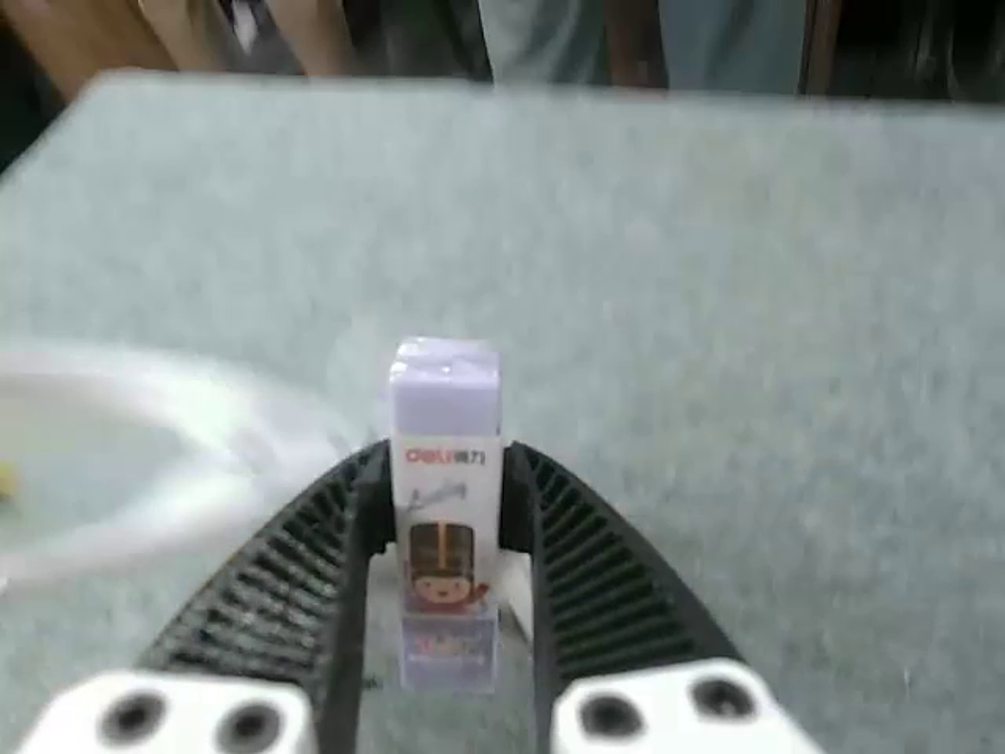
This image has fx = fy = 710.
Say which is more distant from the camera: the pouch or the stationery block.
the pouch
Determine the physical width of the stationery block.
approx. 0.019 metres
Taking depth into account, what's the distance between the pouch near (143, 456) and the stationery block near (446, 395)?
approx. 0.343 metres
